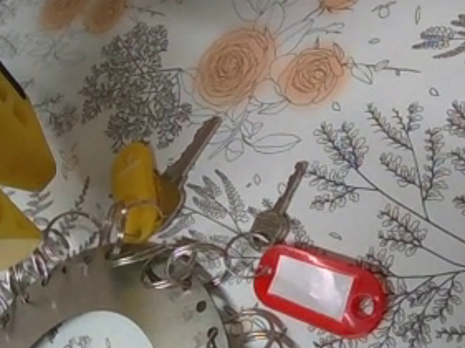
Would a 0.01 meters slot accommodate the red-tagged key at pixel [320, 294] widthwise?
Nope.
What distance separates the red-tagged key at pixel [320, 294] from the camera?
0.209 meters.
